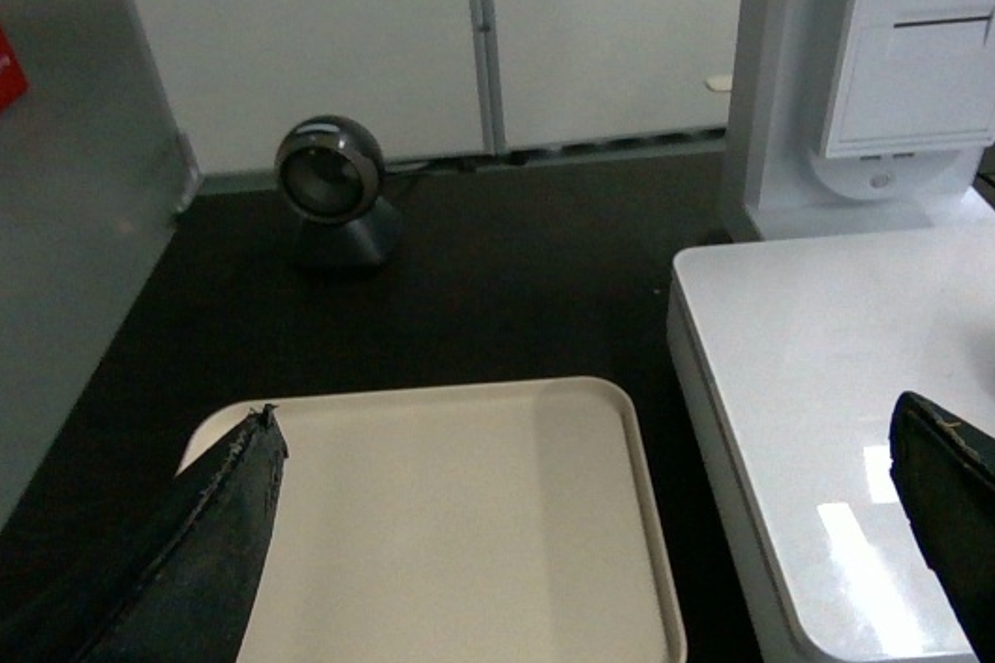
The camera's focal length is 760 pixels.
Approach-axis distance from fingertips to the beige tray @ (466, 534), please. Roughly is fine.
~23 centimeters.
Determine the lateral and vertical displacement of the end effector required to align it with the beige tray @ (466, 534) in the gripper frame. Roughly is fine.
Left by 4 centimeters; down by 31 centimeters.
